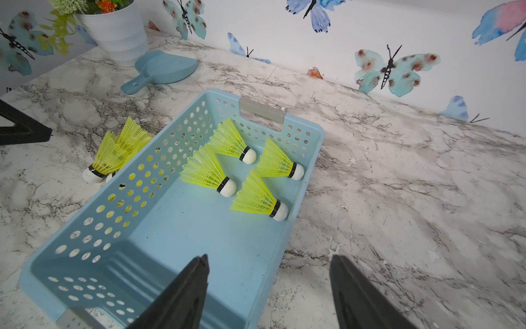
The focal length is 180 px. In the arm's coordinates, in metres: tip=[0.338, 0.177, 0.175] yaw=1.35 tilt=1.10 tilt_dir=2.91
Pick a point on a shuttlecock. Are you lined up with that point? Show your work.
Shuttlecock: pixel (254, 200)
Where the gripper would land, going straight down: (261, 292)
Offset right in the image ≈ -0.011 m
Offset up in the image ≈ 0.096 m
Image right, in the arm's axes = (cos(yaw), sin(yaw)) = (cos(1.35), sin(1.35)) = (0.219, 0.976)
Image up, in the arm's axes = (-sin(yaw), cos(yaw)) = (-0.976, 0.219)
Move = offset right × image right + offset up × image up = -0.011 × (0.219, 0.976) + 0.096 × (-0.976, 0.219) = (-0.096, 0.010) m
Target = tip + move = (0.338, 0.177) + (-0.096, 0.010) = (0.242, 0.187) m
Length of the move = √((-0.096)² + 0.010²) = 0.097 m
Lined up (within 0.02 m)? 0.097 ≥ 0.02, so no
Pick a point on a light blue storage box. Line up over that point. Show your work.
Light blue storage box: pixel (152, 221)
Where the gripper would land, going straight down: (261, 292)
Offset right in the image ≈ -0.160 m
Offset up in the image ≈ 0.079 m
Image right, in the arm's axes = (cos(yaw), sin(yaw)) = (cos(1.35), sin(1.35)) = (0.219, 0.976)
Image up, in the arm's axes = (-sin(yaw), cos(yaw)) = (-0.976, 0.219)
Move = offset right × image right + offset up × image up = -0.160 × (0.219, 0.976) + 0.079 × (-0.976, 0.219) = (-0.112, -0.139) m
Target = tip + move = (0.338, 0.177) + (-0.112, -0.139) = (0.226, 0.038) m
Length of the move = √((-0.112)² + (-0.139)²) = 0.179 m
Already lined up (within 0.02 m)? 0.179 ≥ 0.02, so no
